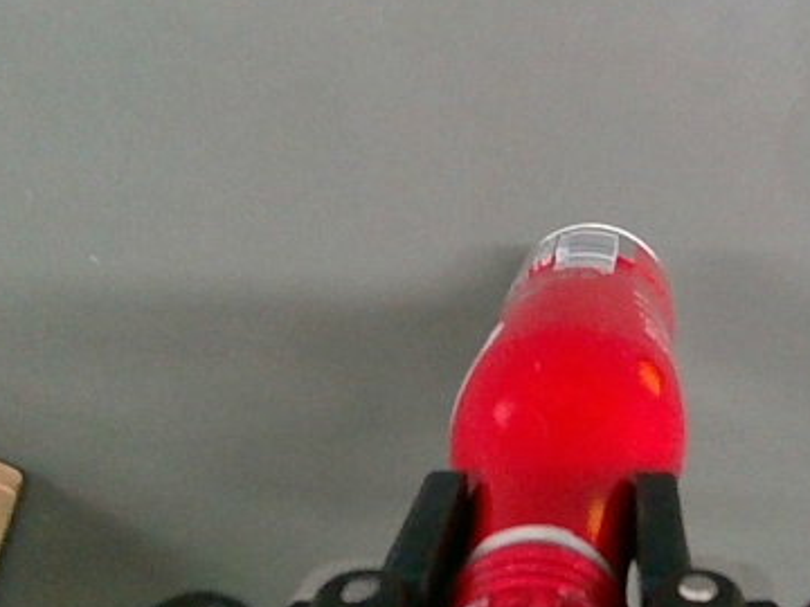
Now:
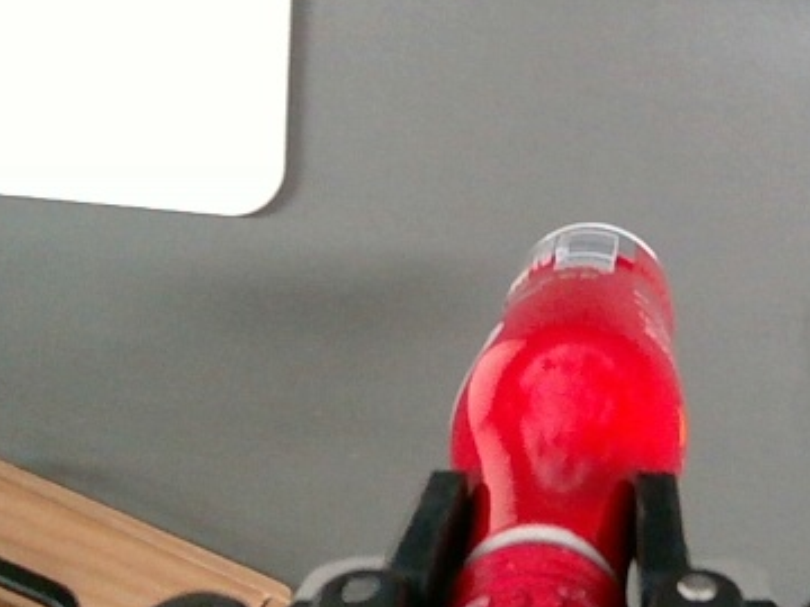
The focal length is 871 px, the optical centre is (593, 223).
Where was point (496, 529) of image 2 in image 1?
moved
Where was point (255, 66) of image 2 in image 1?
out of view
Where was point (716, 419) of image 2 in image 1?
[662, 172]
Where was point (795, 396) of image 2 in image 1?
[788, 129]
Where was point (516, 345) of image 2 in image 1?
moved
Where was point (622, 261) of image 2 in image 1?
moved
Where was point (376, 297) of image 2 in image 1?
out of view
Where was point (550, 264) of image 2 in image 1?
moved
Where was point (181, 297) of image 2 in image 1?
out of view
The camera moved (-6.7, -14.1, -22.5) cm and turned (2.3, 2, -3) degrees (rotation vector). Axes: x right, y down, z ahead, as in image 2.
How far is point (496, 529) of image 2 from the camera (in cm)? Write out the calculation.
In image 1: it moved, so can't triangulate
Depth ≈ 13.5 cm
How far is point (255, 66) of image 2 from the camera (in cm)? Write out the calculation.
In image 1: out of view, so can't triangulate
Depth ≈ 54.7 cm
